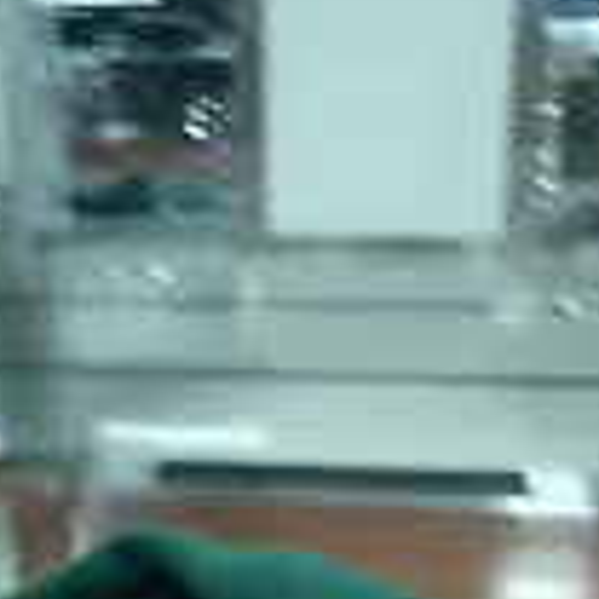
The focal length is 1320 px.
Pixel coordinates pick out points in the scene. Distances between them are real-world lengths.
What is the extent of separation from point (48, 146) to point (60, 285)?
0.15 meters

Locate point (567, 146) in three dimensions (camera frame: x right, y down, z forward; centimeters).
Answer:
(25.5, -14.5, 128.0)

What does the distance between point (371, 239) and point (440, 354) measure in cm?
14.3

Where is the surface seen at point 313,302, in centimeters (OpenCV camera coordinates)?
(1.5, 0.3, 136.9)

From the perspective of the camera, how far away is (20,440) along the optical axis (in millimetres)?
1455

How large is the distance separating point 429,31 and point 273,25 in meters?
0.15

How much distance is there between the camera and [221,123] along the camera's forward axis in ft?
4.31

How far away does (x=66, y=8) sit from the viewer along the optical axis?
129.0 centimetres

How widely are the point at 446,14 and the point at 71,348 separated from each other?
1.711 ft

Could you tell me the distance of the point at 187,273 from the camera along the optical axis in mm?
1374

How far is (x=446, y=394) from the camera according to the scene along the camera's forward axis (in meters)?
1.38

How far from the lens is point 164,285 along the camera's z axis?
54.35 inches

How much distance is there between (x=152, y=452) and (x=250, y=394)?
0.426 feet

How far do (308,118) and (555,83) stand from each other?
0.777 feet

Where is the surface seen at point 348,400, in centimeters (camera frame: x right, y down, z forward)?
(5.2, 10.7, 140.0)

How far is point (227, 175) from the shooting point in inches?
52.44

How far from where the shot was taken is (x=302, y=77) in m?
1.29

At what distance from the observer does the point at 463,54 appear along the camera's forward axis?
4.153 ft
